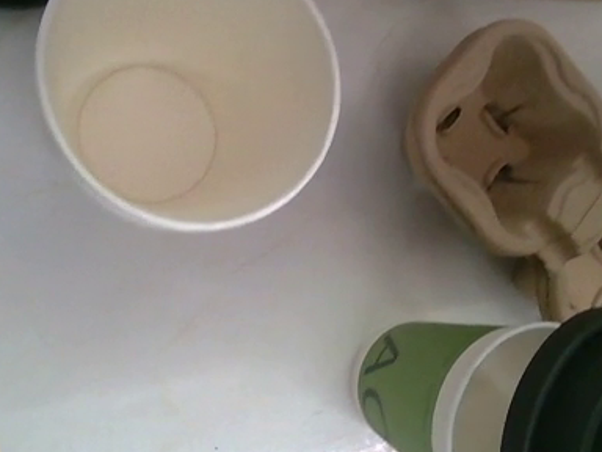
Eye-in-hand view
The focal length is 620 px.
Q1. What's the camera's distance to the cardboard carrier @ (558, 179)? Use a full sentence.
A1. In this image, the depth of the cardboard carrier @ (558, 179) is roughly 32.4 centimeters.

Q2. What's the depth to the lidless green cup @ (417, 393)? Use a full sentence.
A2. Looking through the camera, the lidless green cup @ (417, 393) is about 26.0 centimeters away.

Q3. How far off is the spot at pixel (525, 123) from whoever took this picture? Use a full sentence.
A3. The spot at pixel (525, 123) lies at roughly 34.8 centimeters from the camera.

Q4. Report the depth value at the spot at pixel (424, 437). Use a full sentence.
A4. From the lens, the spot at pixel (424, 437) is about 24.8 centimeters away.

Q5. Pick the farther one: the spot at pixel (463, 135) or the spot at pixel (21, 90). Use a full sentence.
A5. Of the spot at pixel (463, 135) and the spot at pixel (21, 90), the more distant from the viewpoint is the spot at pixel (463, 135).

